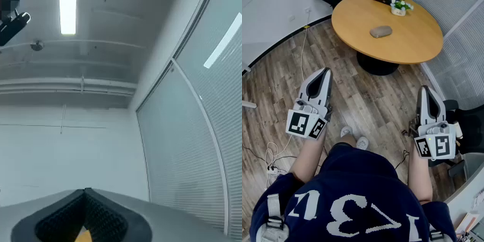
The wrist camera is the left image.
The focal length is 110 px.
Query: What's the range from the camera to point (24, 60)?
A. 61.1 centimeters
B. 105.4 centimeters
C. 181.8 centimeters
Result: C.
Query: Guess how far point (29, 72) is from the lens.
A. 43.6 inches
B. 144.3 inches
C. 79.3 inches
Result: C.
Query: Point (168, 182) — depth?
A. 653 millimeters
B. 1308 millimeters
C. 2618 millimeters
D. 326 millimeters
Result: B.
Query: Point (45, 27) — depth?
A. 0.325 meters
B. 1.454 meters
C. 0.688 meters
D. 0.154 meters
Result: B.
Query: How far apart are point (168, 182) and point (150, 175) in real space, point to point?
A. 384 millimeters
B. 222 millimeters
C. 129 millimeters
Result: A.
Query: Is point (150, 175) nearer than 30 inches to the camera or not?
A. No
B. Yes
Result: A.
